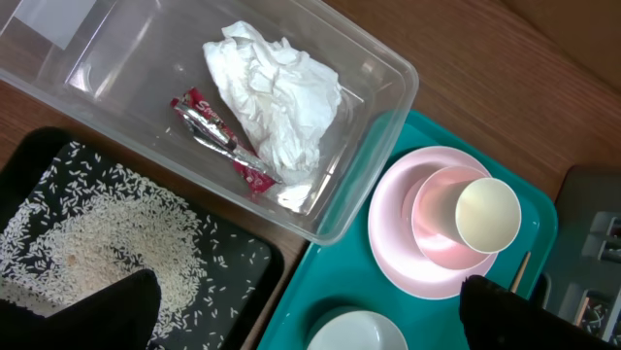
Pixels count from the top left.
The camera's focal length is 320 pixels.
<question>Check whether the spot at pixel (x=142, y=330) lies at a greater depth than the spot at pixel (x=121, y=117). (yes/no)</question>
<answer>no</answer>
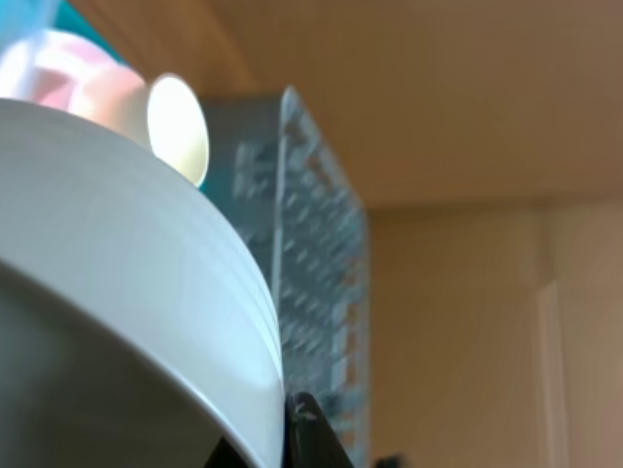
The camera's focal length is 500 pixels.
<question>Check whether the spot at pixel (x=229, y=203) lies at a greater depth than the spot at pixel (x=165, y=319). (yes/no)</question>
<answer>yes</answer>
